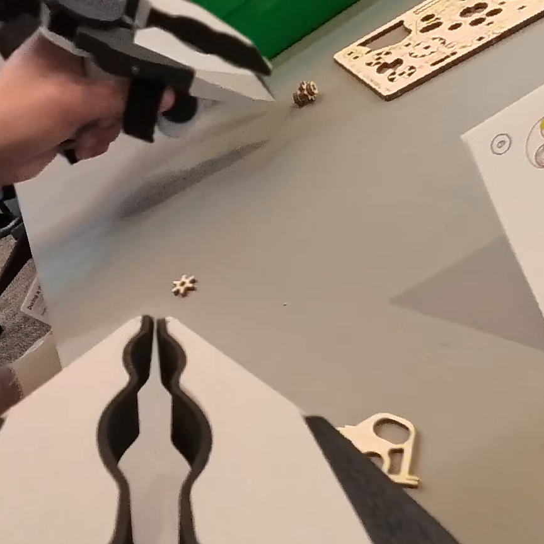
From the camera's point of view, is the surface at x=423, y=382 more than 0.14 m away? yes
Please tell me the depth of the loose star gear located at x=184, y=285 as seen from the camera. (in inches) 12.2
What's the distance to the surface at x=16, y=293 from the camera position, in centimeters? 163.0
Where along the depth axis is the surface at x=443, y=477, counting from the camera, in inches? 7.5
